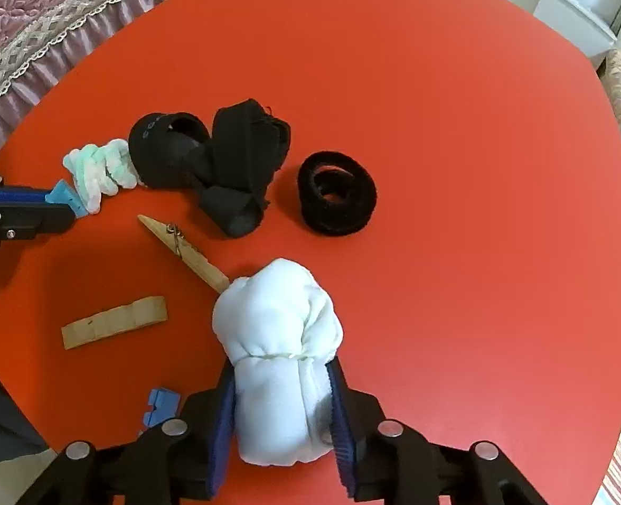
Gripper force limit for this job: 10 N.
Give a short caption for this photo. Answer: A robot gripper holds a rolled white cloth above a table with small items on it.
How far away from the viewer does the wooden strip located at (115,321) sit? Give it in cm. Tell me briefly. Answer: Roughly 12.8 cm.
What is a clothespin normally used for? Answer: Hanging laundry to dry
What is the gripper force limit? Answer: The gripper force limit is 10 N.
Estimate the distance between the camera and the clip located at (64,198). Give it in cm. Answer in a sentence. Answer: The camera is 14.0 cm from the clip located at (64,198).
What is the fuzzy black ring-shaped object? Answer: It looks like a black hair tie.
